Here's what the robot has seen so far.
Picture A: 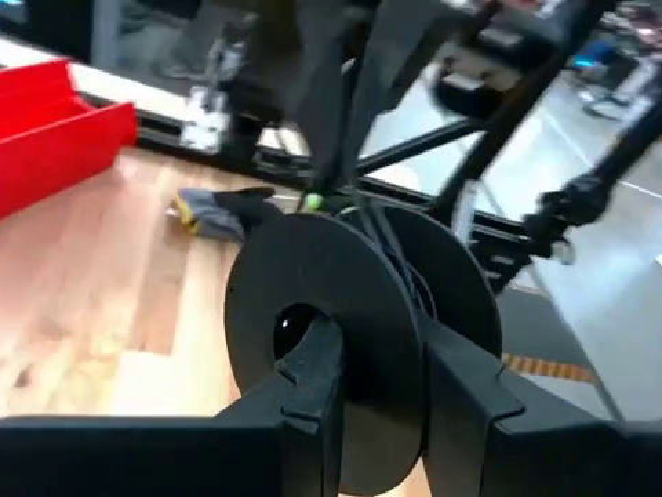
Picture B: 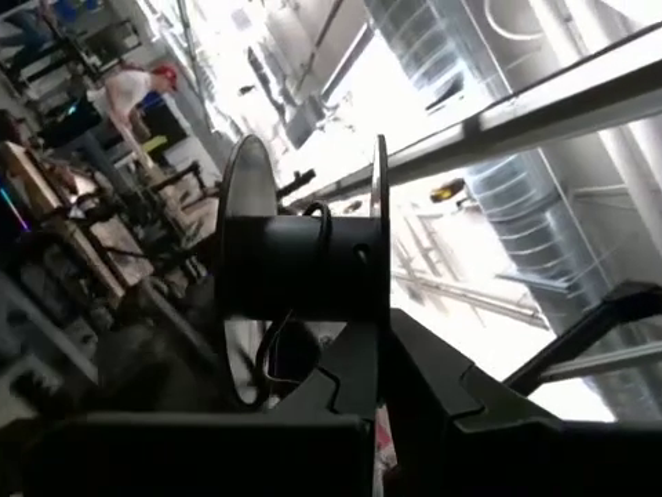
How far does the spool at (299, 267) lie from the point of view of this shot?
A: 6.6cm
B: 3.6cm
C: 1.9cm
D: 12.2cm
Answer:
D
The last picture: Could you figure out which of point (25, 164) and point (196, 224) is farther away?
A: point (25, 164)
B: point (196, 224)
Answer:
B
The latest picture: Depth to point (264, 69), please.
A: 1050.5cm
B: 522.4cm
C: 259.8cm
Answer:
B
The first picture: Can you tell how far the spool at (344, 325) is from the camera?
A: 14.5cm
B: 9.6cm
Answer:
B
